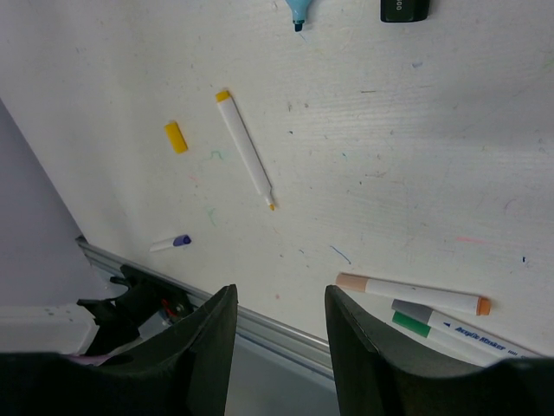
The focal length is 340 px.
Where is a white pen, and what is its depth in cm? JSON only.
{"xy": [228, 108], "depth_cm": 28.2}
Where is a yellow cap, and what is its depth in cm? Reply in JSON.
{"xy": [176, 138], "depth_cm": 34.6}
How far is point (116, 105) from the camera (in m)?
0.395
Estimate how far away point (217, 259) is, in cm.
44.6
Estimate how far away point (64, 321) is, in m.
0.455
